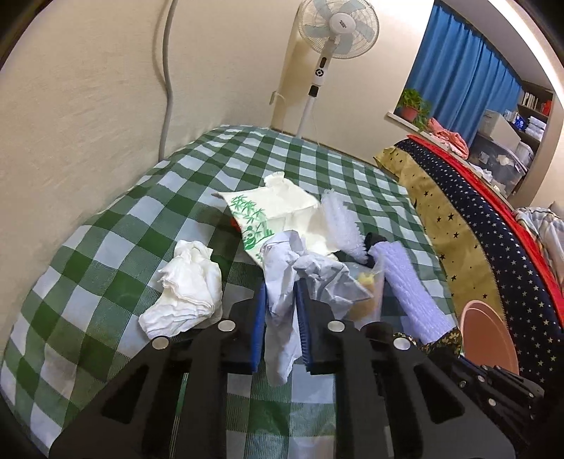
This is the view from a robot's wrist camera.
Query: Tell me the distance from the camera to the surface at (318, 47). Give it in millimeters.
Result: 854
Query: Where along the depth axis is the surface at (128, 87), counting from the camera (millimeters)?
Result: 155
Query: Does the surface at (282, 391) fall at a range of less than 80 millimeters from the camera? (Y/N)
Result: N
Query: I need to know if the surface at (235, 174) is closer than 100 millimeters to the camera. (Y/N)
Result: N
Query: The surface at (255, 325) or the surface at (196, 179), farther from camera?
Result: surface at (196, 179)
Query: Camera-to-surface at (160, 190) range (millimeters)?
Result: 207
